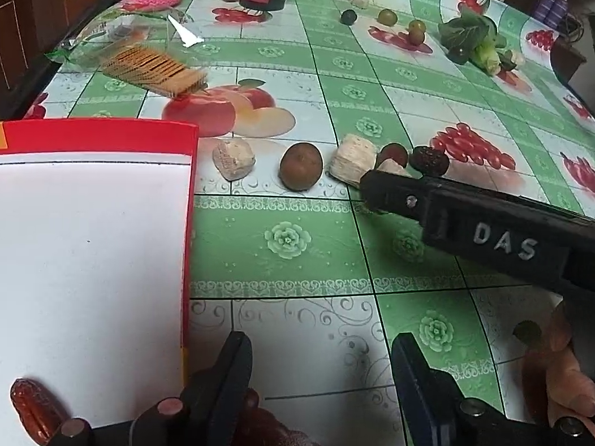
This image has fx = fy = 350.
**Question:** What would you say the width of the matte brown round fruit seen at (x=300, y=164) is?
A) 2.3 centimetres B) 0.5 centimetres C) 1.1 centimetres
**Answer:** A

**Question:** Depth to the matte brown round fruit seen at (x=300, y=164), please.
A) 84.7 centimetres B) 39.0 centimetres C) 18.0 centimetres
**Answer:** C

